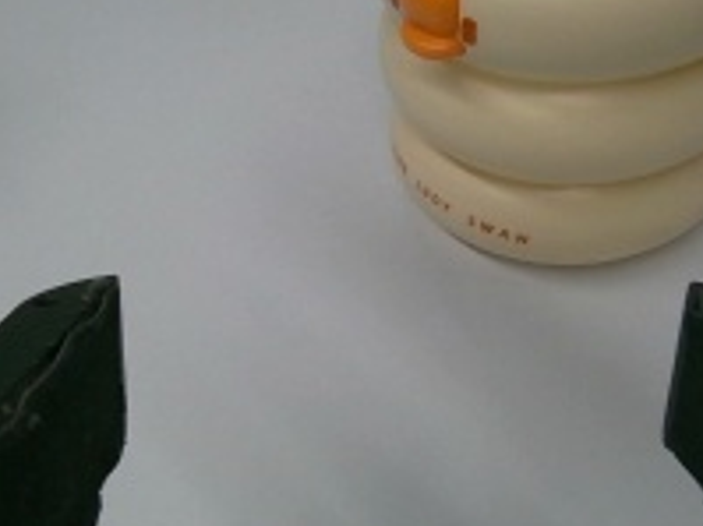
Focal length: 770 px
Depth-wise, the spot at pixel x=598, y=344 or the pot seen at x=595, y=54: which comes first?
The pot seen at x=595, y=54
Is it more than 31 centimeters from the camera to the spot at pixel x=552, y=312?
No
